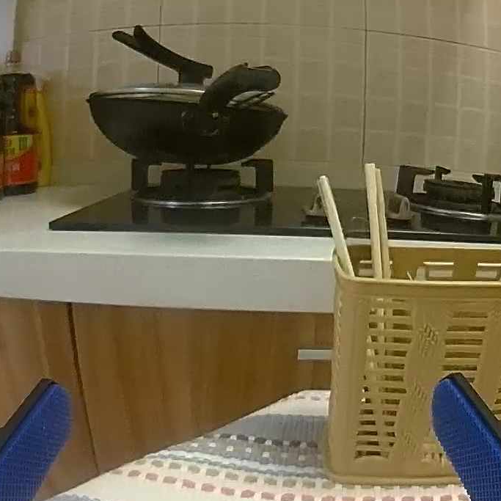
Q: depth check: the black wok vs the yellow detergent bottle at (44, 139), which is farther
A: yellow detergent bottle
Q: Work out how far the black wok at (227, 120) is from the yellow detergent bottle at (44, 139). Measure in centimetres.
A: 56.0
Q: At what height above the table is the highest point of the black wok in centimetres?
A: 26.6
